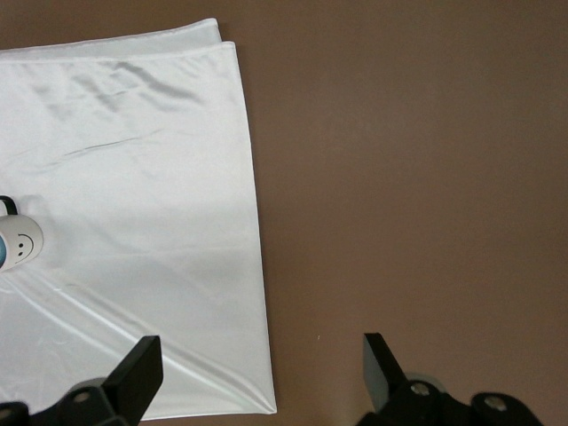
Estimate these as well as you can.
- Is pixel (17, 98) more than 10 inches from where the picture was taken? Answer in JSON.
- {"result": true}
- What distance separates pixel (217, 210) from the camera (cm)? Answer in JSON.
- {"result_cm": 60.5}
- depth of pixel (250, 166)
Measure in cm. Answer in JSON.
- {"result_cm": 59.2}
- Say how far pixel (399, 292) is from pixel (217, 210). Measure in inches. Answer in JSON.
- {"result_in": 14.2}
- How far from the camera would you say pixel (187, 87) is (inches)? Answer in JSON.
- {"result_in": 22.5}
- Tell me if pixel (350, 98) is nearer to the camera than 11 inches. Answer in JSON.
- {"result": false}
